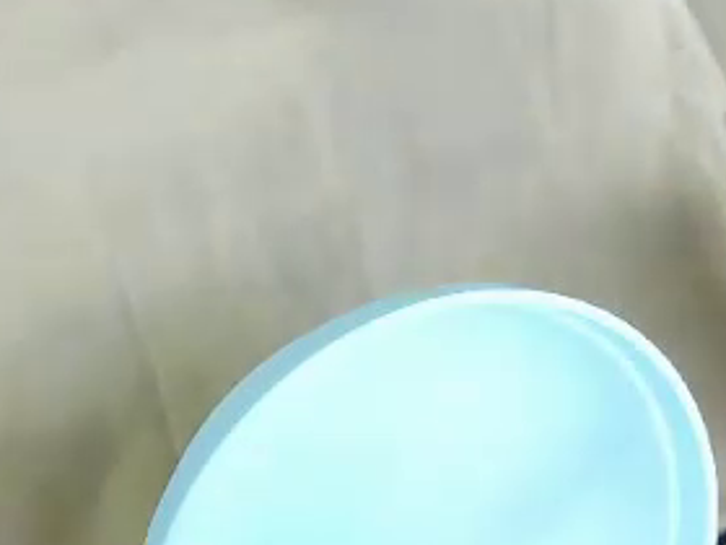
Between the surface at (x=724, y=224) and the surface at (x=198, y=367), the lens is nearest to the surface at (x=198, y=367).
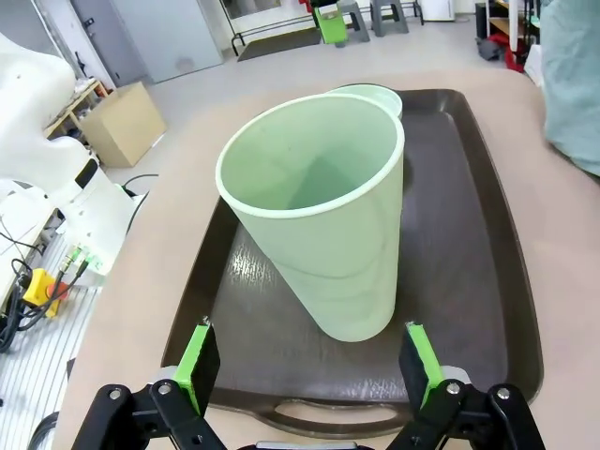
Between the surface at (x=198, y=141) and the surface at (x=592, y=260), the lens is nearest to the surface at (x=592, y=260).
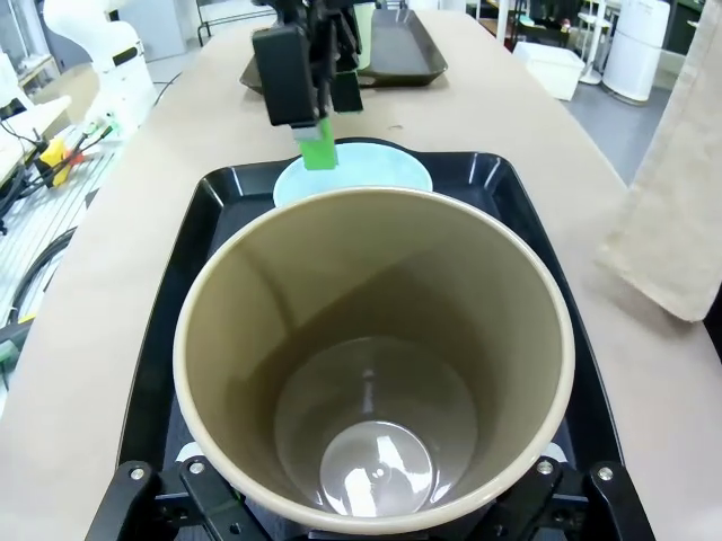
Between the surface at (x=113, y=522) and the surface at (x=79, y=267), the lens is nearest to the surface at (x=113, y=522).
